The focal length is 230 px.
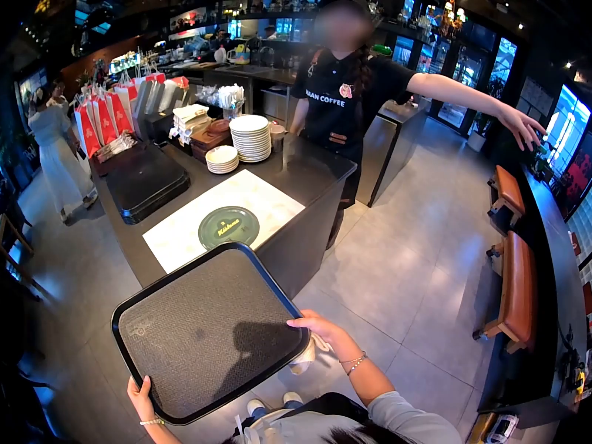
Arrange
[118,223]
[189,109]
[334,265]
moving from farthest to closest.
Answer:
1. [334,265]
2. [189,109]
3. [118,223]

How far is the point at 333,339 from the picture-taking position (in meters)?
0.42

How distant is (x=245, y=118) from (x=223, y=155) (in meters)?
0.18

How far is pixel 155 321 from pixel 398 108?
8.454 feet

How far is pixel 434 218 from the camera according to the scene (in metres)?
2.19

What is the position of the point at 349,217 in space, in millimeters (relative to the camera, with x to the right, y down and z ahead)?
(498, -47, 2085)

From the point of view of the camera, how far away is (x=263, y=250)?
0.65m

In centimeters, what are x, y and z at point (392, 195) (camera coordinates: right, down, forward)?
(106.2, -29.1, 233.2)

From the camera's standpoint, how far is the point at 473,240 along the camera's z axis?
200.5 cm

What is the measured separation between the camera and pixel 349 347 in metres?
0.40

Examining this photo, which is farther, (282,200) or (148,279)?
(282,200)

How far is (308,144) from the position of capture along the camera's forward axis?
3.452ft

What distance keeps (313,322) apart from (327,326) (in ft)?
0.10

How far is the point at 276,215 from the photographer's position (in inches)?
27.25

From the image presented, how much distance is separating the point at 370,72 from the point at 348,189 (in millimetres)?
608

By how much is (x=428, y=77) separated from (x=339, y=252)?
57.98 inches

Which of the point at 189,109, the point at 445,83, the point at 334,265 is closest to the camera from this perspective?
the point at 445,83

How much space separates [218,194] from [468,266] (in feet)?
7.61

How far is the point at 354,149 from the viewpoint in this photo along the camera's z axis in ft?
3.00

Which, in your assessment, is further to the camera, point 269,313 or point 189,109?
point 189,109

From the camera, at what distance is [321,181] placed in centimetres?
82.8

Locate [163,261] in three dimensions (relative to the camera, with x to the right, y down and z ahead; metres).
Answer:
(-0.371, 0.107, 0.549)

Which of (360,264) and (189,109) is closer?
(189,109)
